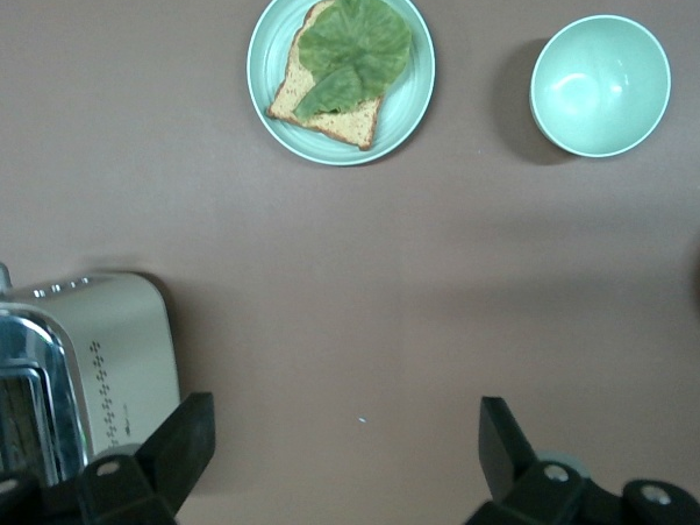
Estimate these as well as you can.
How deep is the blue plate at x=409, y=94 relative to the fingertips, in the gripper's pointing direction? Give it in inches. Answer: 13.4 in
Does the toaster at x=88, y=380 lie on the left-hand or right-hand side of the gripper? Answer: Left
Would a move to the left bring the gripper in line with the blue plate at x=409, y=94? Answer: No
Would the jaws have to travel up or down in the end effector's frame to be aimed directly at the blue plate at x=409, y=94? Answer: Up
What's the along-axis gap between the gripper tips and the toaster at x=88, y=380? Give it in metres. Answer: 0.209 m
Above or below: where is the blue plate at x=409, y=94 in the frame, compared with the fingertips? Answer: Above
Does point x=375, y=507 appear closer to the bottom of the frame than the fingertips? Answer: Yes
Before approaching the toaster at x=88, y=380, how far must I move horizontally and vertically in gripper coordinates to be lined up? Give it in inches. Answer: Left 9.2 in, then down 2.6 in
